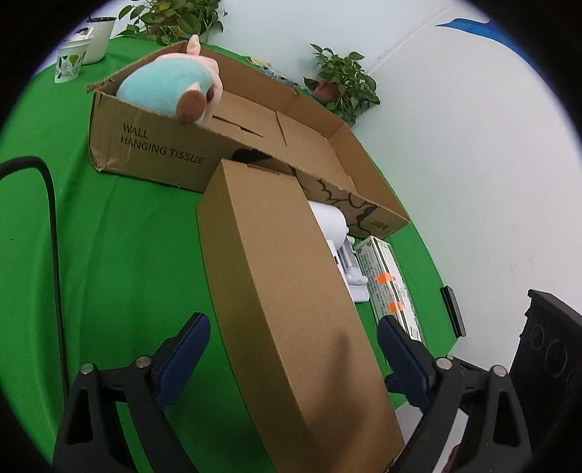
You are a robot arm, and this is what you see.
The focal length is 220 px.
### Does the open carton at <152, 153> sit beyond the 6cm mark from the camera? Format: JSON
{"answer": true}

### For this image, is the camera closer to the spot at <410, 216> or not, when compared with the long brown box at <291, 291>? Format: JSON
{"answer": false}

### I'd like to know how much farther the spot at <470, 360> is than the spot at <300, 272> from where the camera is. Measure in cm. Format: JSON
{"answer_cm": 34.3}

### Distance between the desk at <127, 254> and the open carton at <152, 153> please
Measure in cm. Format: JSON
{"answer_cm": 8.3}

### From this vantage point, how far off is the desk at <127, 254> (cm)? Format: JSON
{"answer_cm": 12.8}

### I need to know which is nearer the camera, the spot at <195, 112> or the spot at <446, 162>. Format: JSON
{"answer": "spot at <195, 112>"}

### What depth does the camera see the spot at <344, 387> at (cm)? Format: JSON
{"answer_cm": 11.2}

